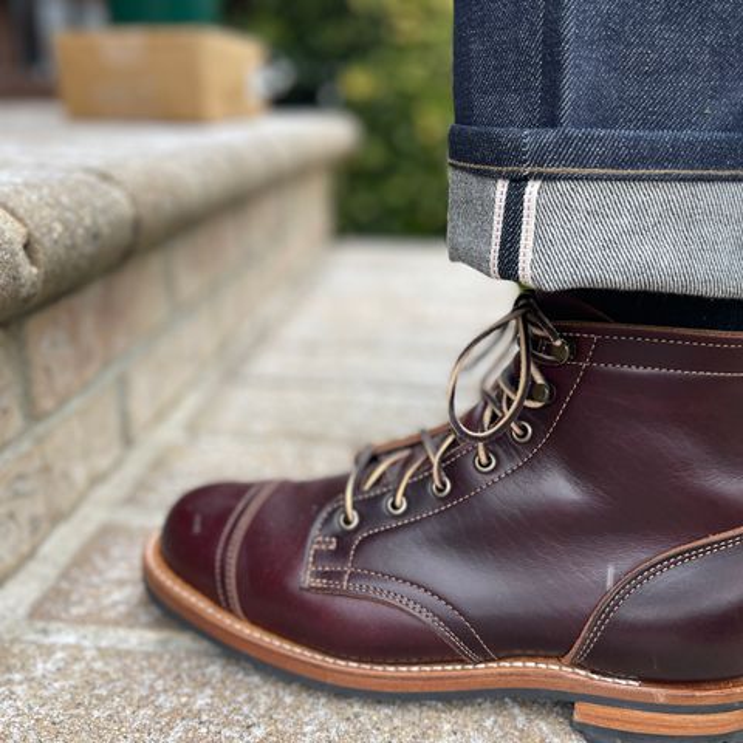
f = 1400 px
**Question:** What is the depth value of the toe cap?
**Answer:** 598 mm

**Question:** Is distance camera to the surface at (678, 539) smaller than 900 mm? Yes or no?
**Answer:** yes

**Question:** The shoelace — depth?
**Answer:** 549 mm

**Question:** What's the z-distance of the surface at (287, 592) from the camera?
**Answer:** 572 mm

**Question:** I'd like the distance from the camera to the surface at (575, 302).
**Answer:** 524 mm

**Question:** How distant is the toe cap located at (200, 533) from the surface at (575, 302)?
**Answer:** 192 mm

